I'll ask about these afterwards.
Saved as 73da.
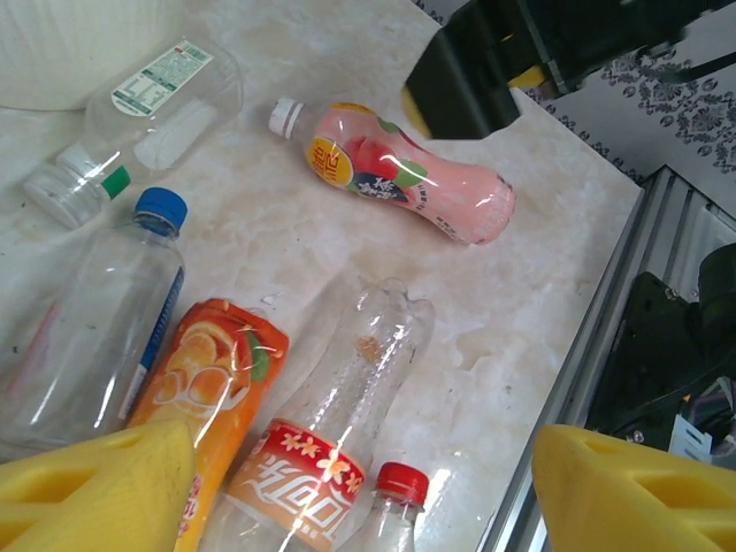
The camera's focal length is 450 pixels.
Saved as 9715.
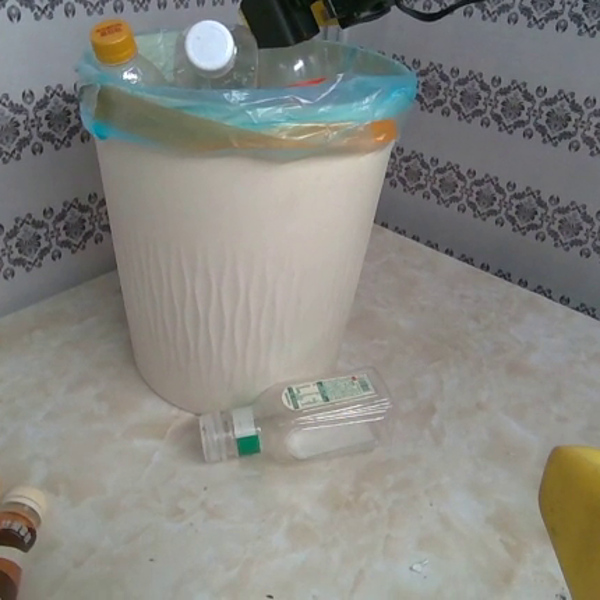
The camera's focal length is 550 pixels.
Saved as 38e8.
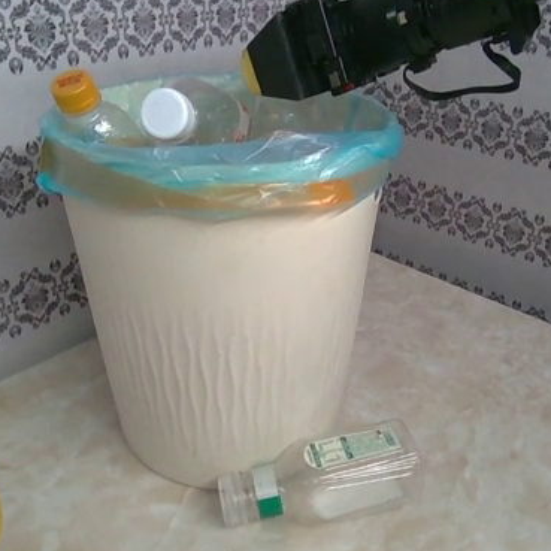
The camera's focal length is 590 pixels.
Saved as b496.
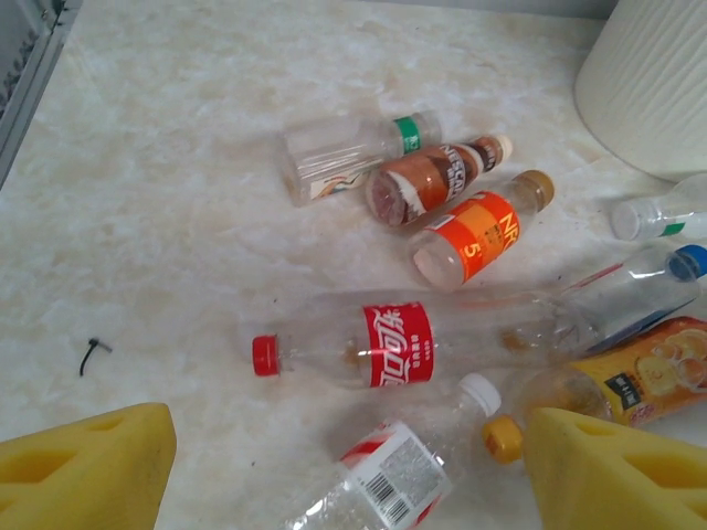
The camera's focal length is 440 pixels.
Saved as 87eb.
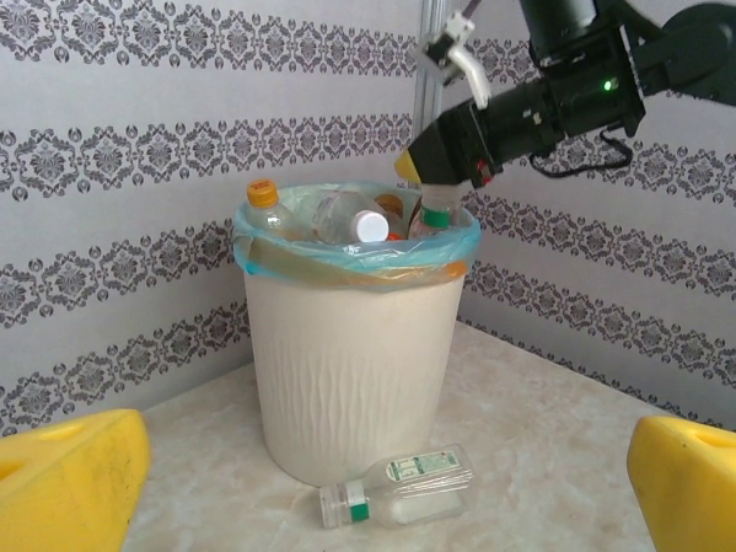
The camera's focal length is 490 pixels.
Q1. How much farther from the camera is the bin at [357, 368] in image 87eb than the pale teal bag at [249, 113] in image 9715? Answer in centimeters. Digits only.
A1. 13.7

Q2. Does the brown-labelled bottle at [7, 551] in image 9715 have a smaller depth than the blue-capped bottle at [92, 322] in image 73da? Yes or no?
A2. no

